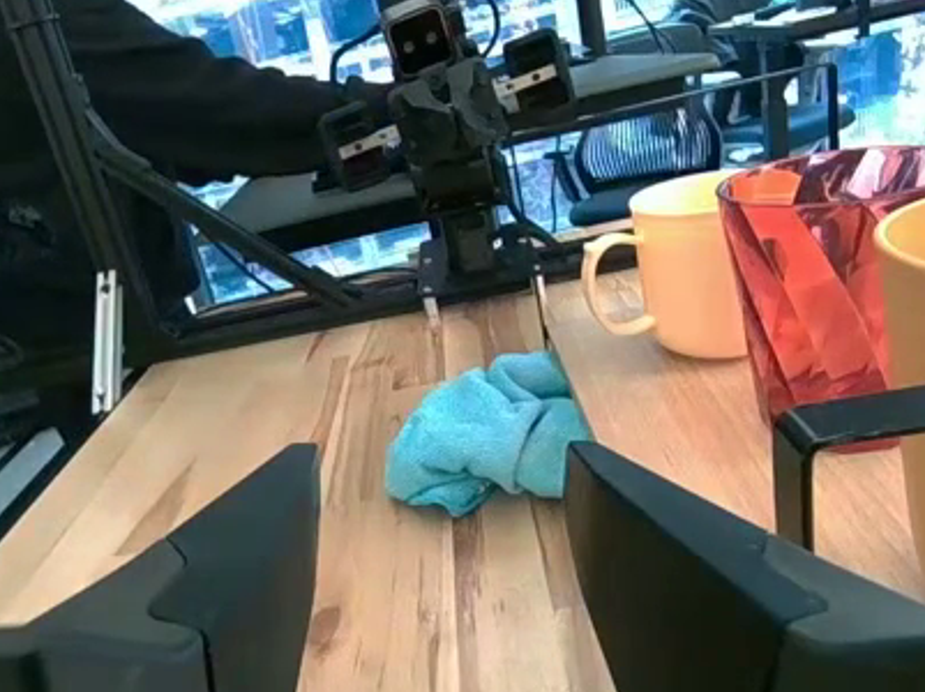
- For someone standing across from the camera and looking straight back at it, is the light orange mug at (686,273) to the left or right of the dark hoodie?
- left
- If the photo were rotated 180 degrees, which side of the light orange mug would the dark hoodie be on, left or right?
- right
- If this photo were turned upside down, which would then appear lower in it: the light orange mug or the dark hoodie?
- the dark hoodie
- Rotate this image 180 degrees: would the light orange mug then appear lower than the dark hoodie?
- no
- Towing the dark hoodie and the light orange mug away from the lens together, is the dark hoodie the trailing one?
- no
